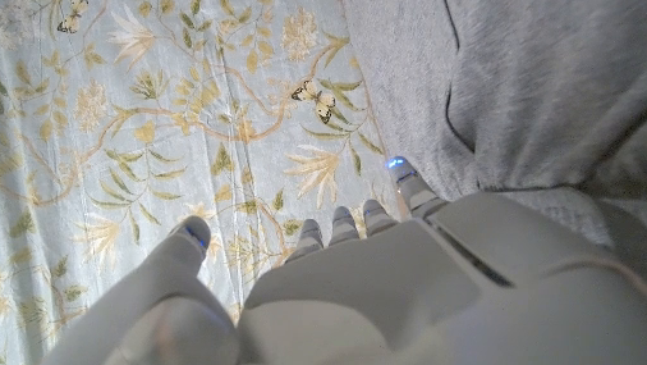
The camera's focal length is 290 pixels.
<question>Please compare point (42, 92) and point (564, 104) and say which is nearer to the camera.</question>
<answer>point (564, 104)</answer>
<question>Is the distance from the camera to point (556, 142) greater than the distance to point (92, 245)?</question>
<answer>no</answer>
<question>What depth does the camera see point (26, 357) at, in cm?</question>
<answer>49.4 cm</answer>
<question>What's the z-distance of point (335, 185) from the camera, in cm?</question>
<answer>51.5 cm</answer>
